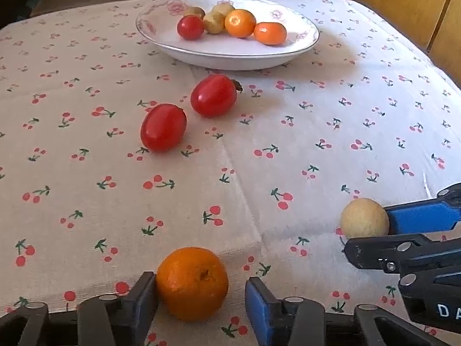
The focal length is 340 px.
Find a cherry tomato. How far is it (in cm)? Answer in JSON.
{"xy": [164, 126], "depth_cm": 21.5}
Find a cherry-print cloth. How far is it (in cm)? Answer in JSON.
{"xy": [33, 191], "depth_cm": 20.1}
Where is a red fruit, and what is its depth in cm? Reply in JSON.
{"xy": [188, 28], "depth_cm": 31.2}
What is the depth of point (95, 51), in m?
0.32
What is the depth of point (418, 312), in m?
0.11
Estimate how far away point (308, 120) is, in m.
0.26
